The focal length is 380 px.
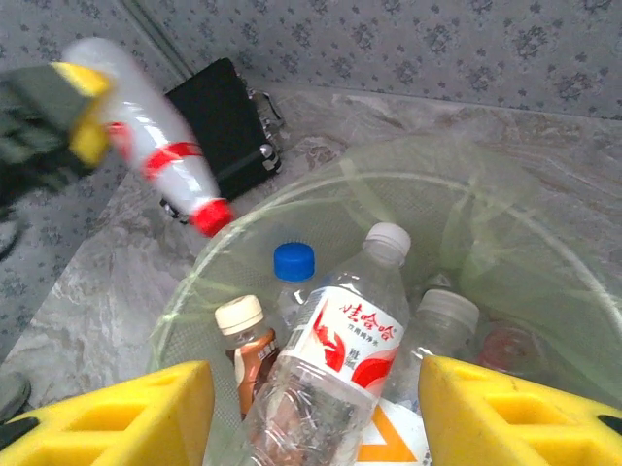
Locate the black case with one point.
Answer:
[219,116]

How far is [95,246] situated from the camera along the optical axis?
74.5 cm

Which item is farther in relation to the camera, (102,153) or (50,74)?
(102,153)

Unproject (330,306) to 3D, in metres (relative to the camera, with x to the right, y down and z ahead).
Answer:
(0.011, 0.044, 0.229)

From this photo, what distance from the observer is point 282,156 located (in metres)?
0.67

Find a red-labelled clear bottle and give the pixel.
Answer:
[340,340]

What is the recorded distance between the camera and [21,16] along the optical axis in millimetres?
629

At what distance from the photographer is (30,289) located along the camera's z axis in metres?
0.76

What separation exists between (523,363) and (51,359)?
0.73 metres

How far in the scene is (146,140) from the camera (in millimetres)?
303

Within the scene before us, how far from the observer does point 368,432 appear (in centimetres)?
22.3

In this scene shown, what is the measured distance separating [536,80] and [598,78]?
67 mm

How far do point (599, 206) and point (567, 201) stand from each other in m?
0.03

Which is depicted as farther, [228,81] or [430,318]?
[228,81]

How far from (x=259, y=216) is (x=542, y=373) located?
0.21 m

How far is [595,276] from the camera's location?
6.82 inches

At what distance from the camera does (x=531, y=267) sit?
0.20 m

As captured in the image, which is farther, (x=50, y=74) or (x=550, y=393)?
(x=50, y=74)

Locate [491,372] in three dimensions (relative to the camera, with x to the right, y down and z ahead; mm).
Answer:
(38, 30, 80)
